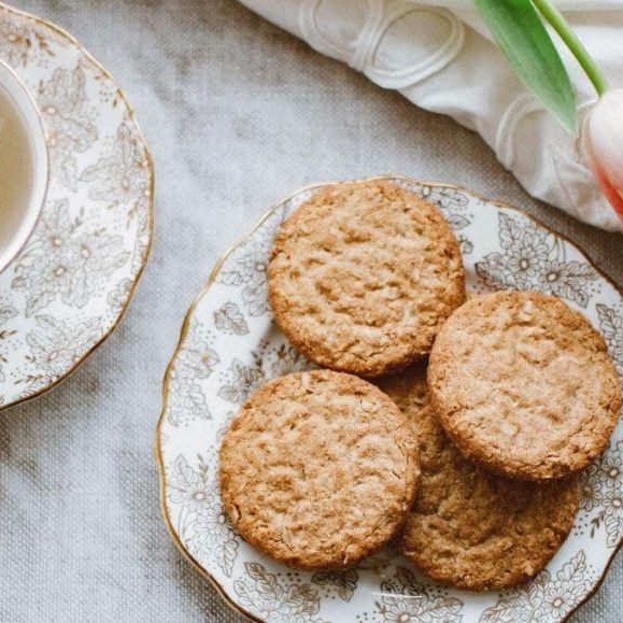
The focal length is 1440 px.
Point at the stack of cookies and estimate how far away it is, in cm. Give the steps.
Position in the image: (424, 406)
Edges: (288, 221), (529, 578)
Size in the image = sqrt((529 - 288)^2 + (578 - 221)^2) = 431 px
Physical size ≈ 14.7 cm
Distance = focal length * physical size / size in the image = 1440 * 14.7 / 431 = 49.1 cm
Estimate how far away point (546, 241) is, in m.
0.501
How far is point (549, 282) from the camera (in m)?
0.503
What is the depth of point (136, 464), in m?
0.527
